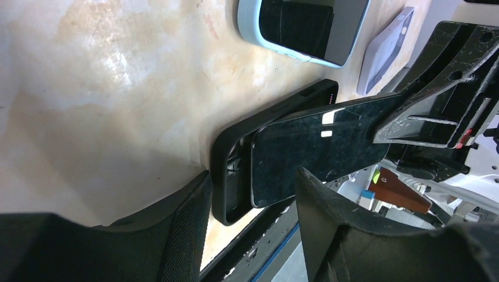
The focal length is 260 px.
The arm's lateral step to align the jaws with the phone near (x=318, y=140) is 4.9 cm right.
The sideways correction needed to align the end effector with the black case near (x=229, y=155) is 1.5 cm left.
The phone near (x=318, y=140) has a depth from the camera of 19.4 cm.
The fingertips would come level with the black case near (x=229, y=155) after a forward move of 1.1 cm.
